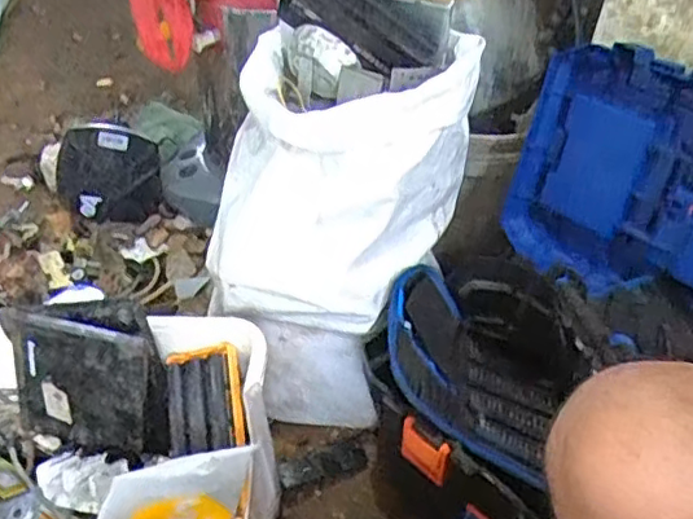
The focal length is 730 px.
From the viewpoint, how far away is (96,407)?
0.712 metres

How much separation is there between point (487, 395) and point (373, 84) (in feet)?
1.129

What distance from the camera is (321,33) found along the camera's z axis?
0.787 metres

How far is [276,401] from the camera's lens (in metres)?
0.917

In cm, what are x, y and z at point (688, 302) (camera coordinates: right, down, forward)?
(35.8, 4.5, 76.7)

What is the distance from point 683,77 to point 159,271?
816 mm

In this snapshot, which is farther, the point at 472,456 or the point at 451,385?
the point at 451,385

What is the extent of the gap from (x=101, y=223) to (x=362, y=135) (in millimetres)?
758

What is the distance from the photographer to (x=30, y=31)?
1740 millimetres

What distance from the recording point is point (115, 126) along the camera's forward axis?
1220 millimetres

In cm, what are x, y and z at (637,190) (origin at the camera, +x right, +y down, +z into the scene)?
(31.0, -7.3, 77.9)

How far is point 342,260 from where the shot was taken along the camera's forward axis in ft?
2.492

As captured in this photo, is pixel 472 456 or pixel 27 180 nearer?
pixel 472 456

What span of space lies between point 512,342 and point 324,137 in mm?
342

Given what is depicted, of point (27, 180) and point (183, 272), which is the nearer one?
point (183, 272)

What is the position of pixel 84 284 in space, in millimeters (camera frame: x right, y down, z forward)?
(-403, 38, 1126)

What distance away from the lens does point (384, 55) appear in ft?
2.528

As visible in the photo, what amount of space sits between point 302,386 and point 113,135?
1.937 ft

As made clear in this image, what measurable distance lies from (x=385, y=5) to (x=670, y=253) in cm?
39.5

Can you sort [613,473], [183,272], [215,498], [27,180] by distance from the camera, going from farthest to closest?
[27,180]
[183,272]
[215,498]
[613,473]

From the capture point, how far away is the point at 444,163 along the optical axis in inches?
30.56

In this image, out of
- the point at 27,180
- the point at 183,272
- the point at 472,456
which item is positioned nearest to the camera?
the point at 472,456

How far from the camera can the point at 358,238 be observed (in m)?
0.746
